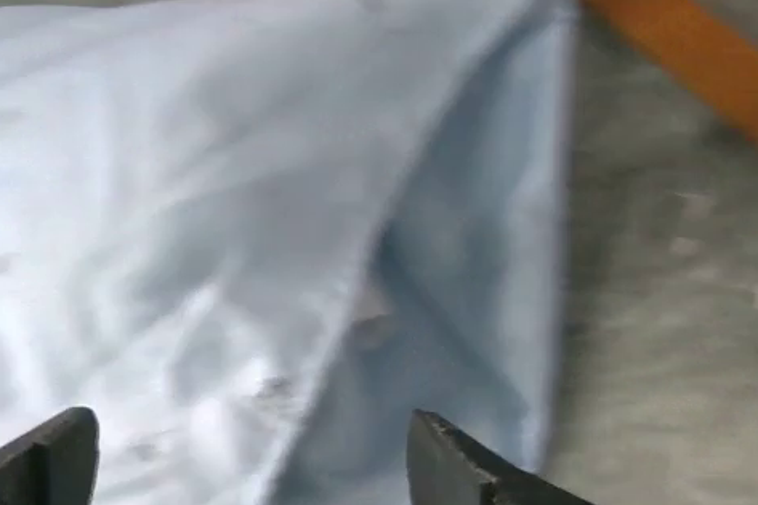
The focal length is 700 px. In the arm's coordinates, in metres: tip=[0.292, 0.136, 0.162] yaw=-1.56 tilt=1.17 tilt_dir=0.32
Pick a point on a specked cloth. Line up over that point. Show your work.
Specked cloth: at (177, 214)
Spot straight below the gripper: (501, 455)
Error right in the picture ≈ -0.044 m
Error up in the picture ≈ 0.066 m
Picture right, in the arm's axes = (cos(yaw), sin(yaw)) = (cos(-1.56), sin(-1.56)) = (0.011, -1.000)
Picture up, in the arm's axes = (-sin(yaw), cos(yaw)) = (1.000, 0.011)
Move = error right × picture right + error up × picture up = -0.044 × (0.011, -1.000) + 0.066 × (1.000, 0.011) = (0.066, 0.045) m
Goal = tip + move = (0.292, 0.136) + (0.066, 0.045) = (0.358, 0.181) m
Distance to move = √(0.066² + 0.045²) = 0.080 m
Lined up already (within 0.02 m)? 0.080 ≥ 0.02, so no
